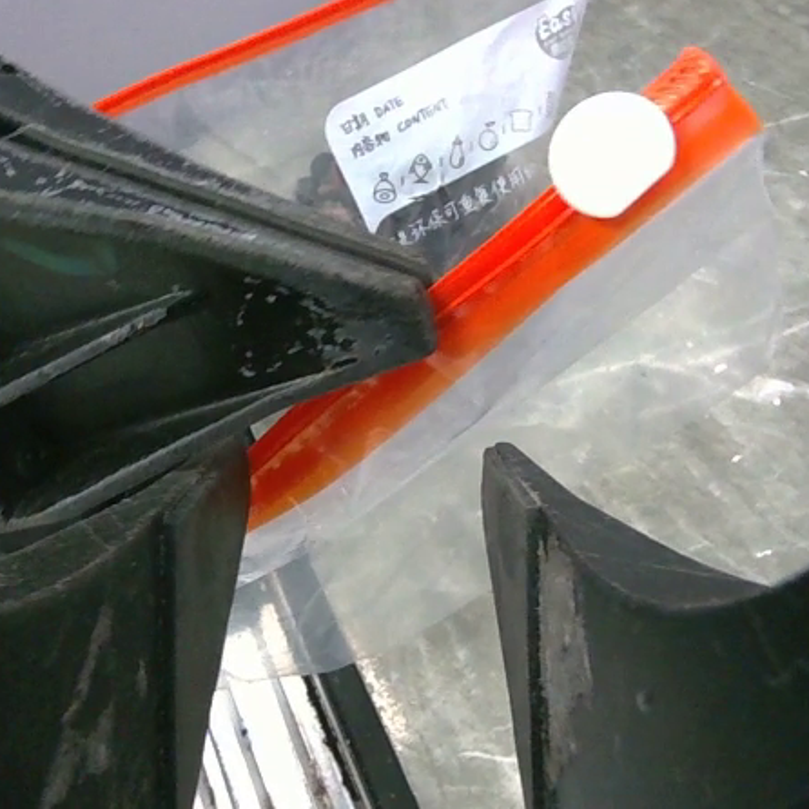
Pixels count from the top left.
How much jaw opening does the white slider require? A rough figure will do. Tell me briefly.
Probably around 16 millimeters.

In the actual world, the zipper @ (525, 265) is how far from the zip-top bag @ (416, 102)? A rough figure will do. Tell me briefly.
approx 230 millimeters

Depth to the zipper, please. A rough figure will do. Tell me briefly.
Roughly 105 millimeters from the viewpoint.

